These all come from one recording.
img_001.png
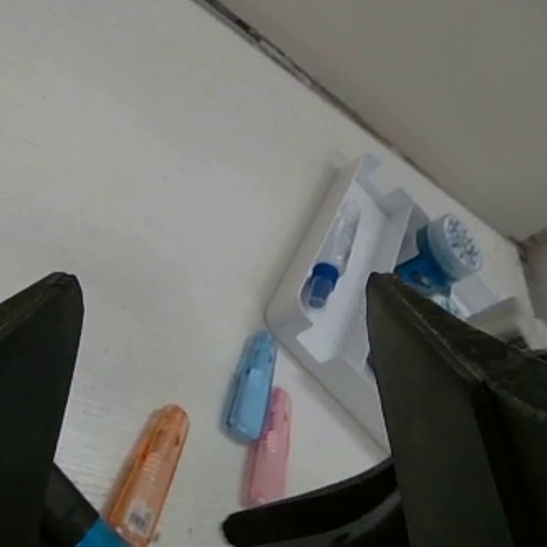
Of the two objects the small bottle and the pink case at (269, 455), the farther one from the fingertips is the small bottle.
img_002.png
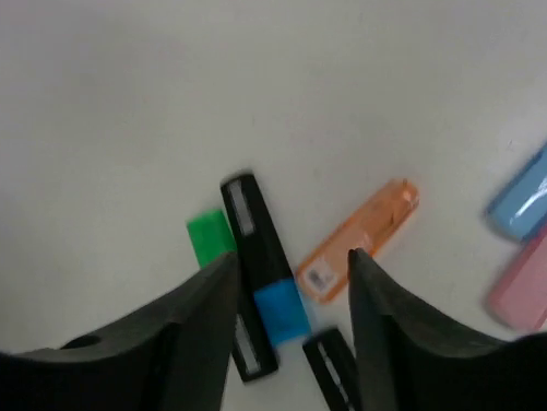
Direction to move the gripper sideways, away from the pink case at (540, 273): left.
